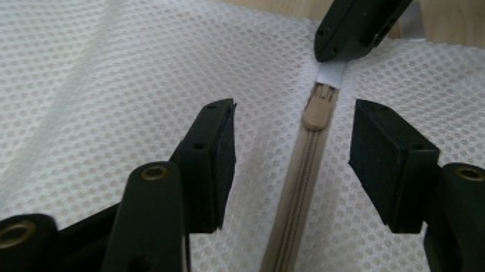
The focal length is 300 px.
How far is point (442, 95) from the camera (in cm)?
14.5
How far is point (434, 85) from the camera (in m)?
0.146
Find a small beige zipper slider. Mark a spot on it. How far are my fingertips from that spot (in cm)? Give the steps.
Where the fingertips would meet: at (300, 129), depth ~ 11.2 cm
Small beige zipper slider: at (317, 111), depth ~ 14.0 cm
Ahead = object depth - fingertip depth = 14.0 - 11.2 = 2.8 cm
Right of the fingertips ~ 1.0 cm
Down from the fingertips ~ -0.8 cm
Straight-line distance = sqrt(ahead**2 + right**2 + down**2) = sqrt(2.8**2 + 1.0**2 + (-0.8)**2) = 3.1 cm
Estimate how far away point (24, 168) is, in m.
0.124
